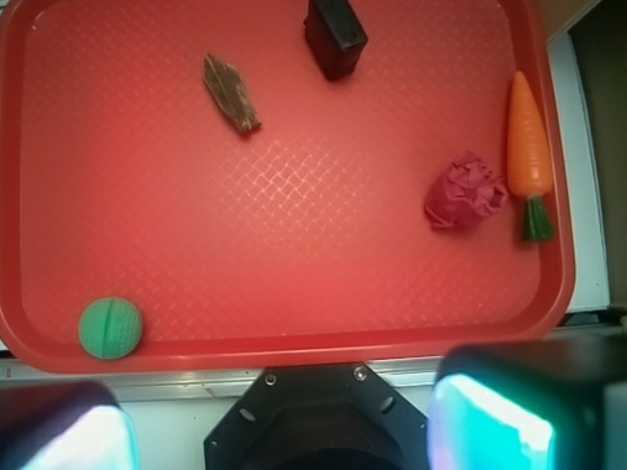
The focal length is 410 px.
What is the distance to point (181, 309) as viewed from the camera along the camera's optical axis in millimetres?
282

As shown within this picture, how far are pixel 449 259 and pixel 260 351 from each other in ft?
0.494

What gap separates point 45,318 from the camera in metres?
0.274

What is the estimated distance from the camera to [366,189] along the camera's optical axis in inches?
11.94

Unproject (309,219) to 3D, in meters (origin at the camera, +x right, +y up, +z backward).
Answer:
(-0.003, 0.011, -0.298)

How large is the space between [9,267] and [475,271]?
336 mm

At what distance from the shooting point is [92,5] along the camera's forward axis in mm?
306

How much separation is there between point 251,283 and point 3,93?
0.234 m

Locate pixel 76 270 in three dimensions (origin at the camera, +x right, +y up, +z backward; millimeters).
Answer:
(-171, -25, -280)

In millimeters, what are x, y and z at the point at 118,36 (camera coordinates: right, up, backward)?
(-149, 153, -304)

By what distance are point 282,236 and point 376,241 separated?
0.068 metres

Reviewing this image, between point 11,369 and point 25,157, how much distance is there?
0.159 metres

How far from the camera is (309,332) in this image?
287 mm

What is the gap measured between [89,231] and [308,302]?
16.7 cm

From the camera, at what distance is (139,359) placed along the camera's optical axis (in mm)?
259

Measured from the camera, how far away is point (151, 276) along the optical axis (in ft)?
0.932

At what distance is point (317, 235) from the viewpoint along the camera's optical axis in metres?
0.297

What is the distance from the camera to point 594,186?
31.9cm
